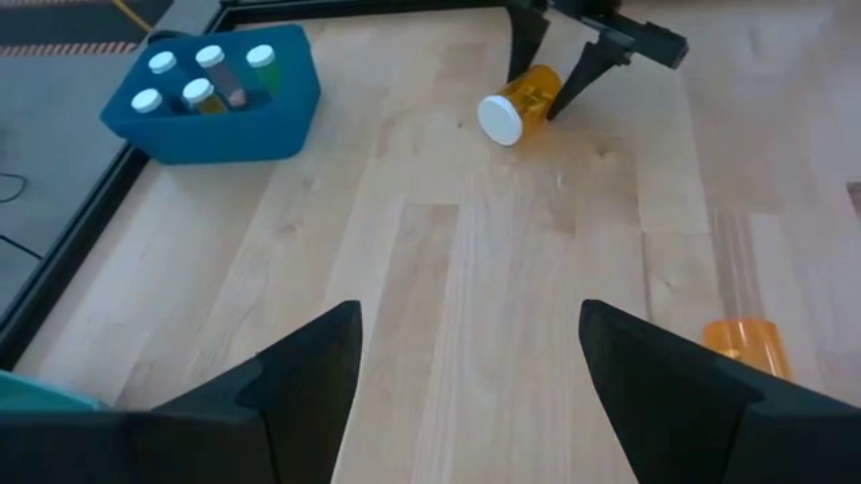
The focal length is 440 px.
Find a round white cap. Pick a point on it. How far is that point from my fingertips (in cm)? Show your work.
Where the fingertips would meet: pixel (474, 322), depth ≈ 11.0 cm
Round white cap: pixel (501, 121), depth ≈ 36.7 cm
Forward = object depth - fingertip depth = 36.7 - 11.0 = 25.7 cm
Right of the fingertips ≈ 4.6 cm
Down from the fingertips ≈ -12.4 cm
Straight-line distance = sqrt(forward^2 + right^2 + down^2) = sqrt(25.7^2 + 4.6^2 + (-12.4)^2) = 28.9 cm
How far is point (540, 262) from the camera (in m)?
0.323
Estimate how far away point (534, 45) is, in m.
0.378
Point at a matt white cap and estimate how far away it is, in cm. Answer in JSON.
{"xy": [148, 100], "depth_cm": 41.2}
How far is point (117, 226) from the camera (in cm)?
42.1
